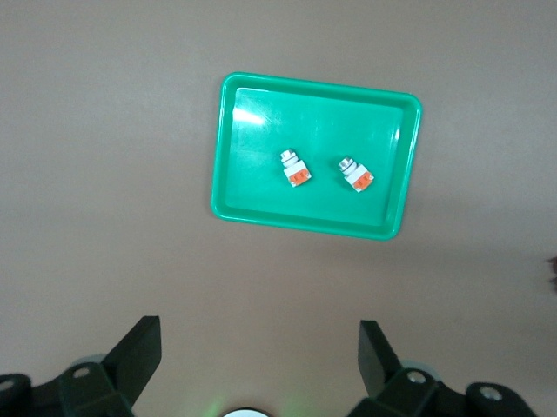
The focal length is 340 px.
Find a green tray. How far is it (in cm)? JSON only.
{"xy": [270, 115], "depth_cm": 59.0}
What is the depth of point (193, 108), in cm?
59.0
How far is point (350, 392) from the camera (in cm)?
69.4
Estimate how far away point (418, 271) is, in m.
0.639
